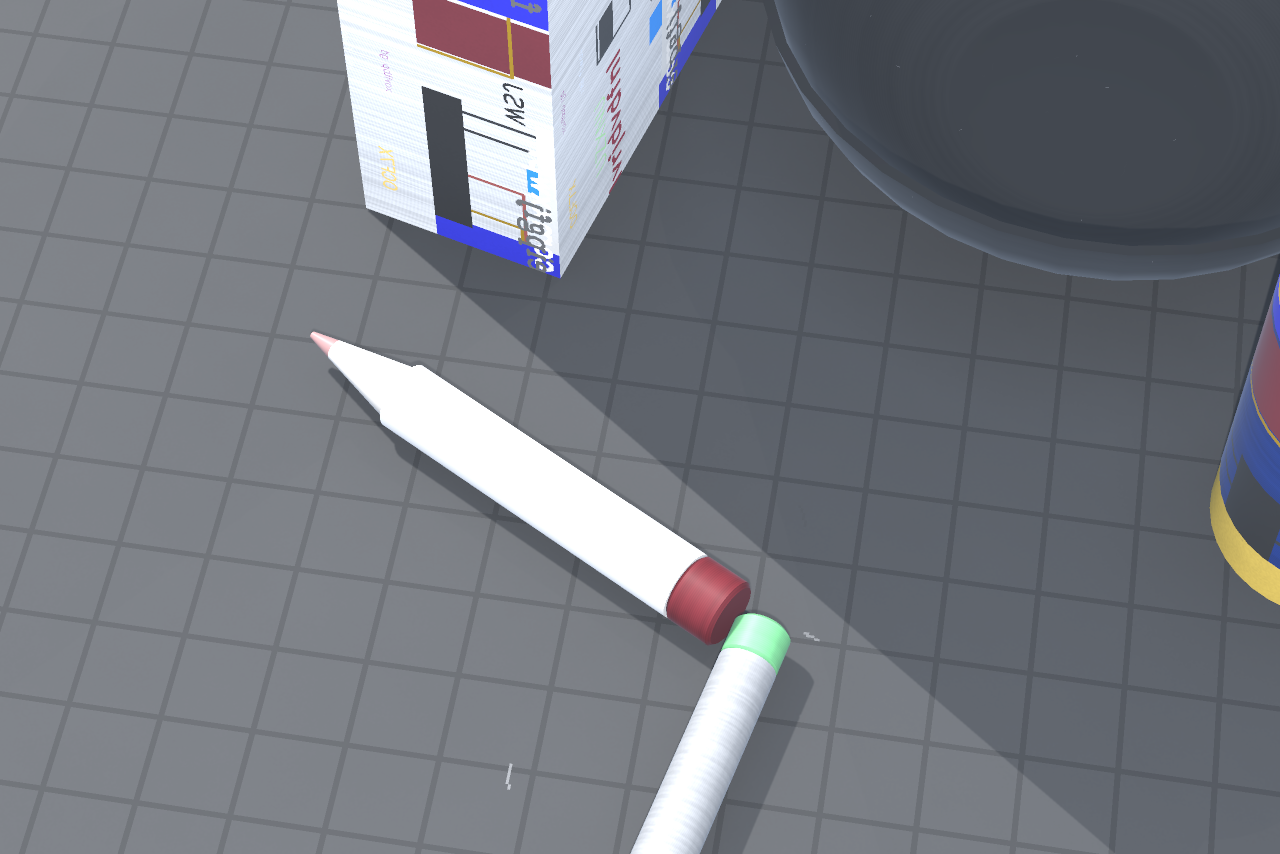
Looking through the camera, the marker @ (547, 492) is about 69.0 cm away.
The straight-line distance between the surface at (862, 163) and the marker @ (547, 492) is 11.6 cm.
The surface at (199, 94) is at a depth of 78.5 cm.
The distance from the camera to the surface at (864, 717) comes out to 67.5 cm.
